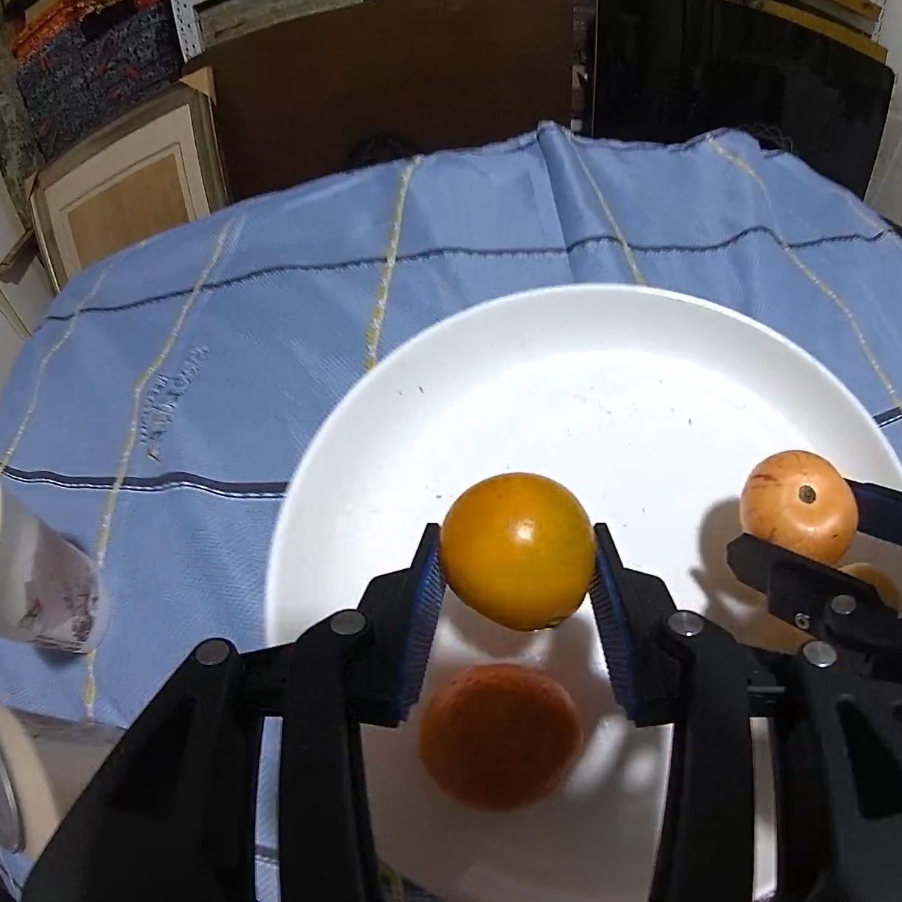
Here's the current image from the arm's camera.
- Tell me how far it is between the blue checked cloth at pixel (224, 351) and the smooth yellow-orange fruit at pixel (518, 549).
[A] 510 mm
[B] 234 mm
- [B] 234 mm
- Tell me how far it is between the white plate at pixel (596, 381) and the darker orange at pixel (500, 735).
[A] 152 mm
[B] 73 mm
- [A] 152 mm
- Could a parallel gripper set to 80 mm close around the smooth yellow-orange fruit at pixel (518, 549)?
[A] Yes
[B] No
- [A] Yes
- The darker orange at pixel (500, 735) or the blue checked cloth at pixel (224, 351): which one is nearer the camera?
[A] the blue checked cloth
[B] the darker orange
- [B] the darker orange
